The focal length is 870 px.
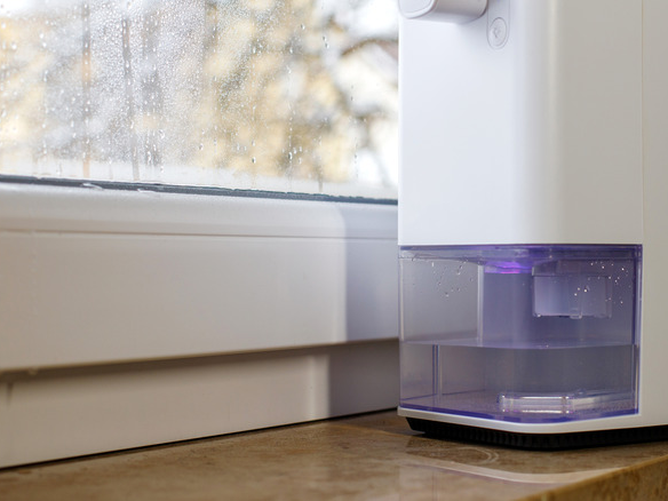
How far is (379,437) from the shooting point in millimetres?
617

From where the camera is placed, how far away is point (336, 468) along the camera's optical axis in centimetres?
51

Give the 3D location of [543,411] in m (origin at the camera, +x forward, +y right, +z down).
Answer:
(0.54, 0.13, 0.10)

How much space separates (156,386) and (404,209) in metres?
0.21

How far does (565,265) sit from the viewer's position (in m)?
0.56

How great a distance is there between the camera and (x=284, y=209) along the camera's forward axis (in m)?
0.65

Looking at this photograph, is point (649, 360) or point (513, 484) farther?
point (649, 360)

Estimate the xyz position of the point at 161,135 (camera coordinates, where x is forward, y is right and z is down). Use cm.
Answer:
(61, -12, -8)

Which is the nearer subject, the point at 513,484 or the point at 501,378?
the point at 513,484

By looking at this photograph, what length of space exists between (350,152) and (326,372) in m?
0.19

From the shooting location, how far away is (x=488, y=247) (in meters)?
0.55

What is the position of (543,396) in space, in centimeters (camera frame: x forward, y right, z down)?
(54, 13, 9)

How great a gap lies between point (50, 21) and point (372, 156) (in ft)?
1.04

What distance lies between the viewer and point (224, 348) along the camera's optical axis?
1.99 feet

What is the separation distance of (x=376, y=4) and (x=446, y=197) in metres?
0.28

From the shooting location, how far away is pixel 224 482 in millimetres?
478

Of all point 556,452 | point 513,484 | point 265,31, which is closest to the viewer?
point 513,484

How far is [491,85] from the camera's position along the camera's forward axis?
554 millimetres

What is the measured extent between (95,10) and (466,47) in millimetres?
242

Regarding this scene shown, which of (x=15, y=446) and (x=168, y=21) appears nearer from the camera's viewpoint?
(x=15, y=446)

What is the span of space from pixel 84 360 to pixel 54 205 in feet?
0.31

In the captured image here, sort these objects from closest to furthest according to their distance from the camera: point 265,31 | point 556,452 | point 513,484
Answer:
1. point 513,484
2. point 556,452
3. point 265,31

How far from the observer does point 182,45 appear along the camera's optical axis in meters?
0.62
